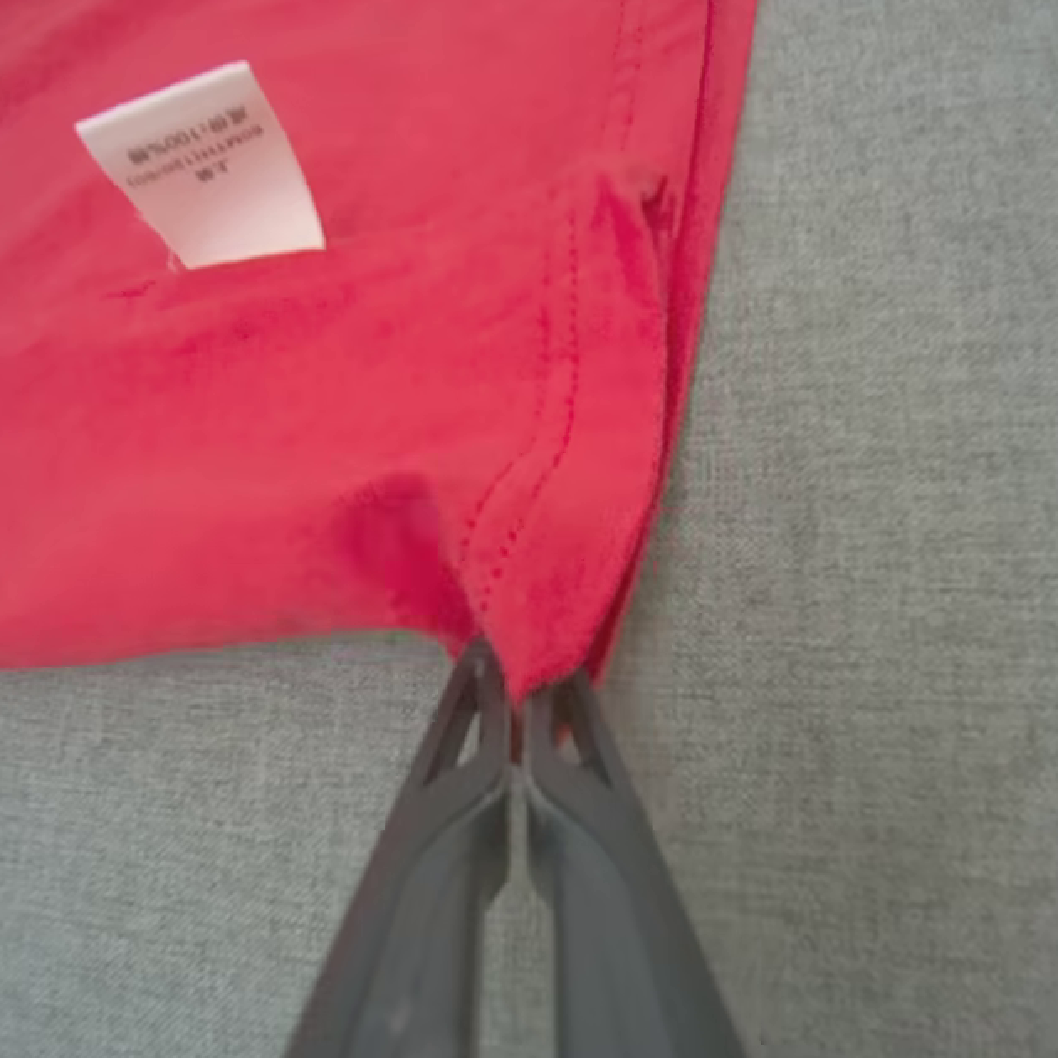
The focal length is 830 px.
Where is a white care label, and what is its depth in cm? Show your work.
Position in the image: (205, 163)
Edges: (164, 89), (233, 261)
Span in pixels = sqrt((233 - 164)^2 + (261 - 89)^2) = 185 px
Physical span ≈ 3.0 cm
Depth = focal length * physical span / span in pixels = 830 * 3.0 / 185 = 13.5 cm
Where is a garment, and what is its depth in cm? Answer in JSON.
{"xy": [61, 425], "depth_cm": 14.9}
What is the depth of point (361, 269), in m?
0.138
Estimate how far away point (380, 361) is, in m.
0.134
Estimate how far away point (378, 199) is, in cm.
14.7
